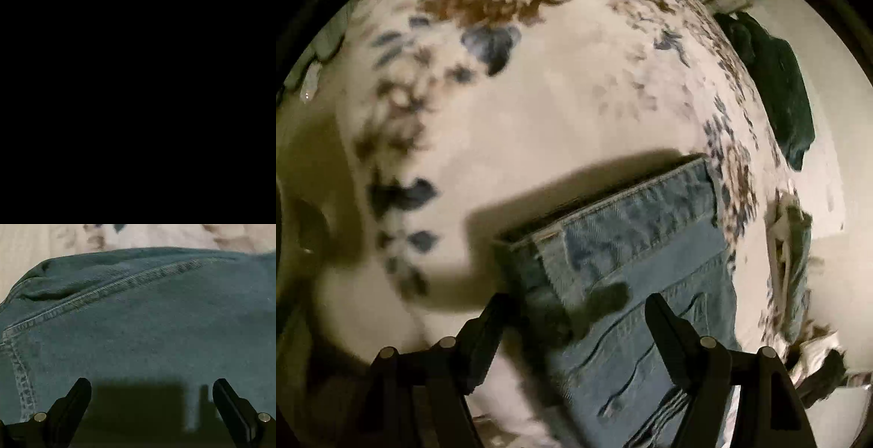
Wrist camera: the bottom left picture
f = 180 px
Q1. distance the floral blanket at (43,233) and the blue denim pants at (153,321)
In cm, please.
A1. 22.5 cm

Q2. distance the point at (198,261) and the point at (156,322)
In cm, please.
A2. 6.9 cm

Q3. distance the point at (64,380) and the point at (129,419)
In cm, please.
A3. 8.2 cm

